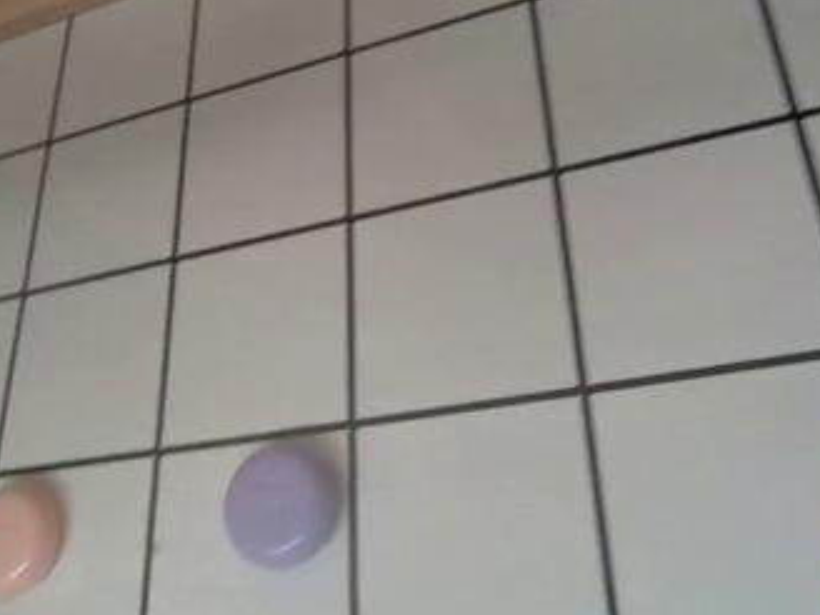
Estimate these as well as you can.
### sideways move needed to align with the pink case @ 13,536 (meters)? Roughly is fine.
left by 0.15 meters

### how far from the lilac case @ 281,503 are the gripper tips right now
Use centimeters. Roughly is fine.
33 centimeters

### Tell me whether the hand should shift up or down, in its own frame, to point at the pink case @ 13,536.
down

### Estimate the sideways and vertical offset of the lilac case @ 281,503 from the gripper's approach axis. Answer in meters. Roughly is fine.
left by 0.03 meters, then down by 0.23 meters

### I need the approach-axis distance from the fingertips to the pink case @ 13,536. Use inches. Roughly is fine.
11 inches

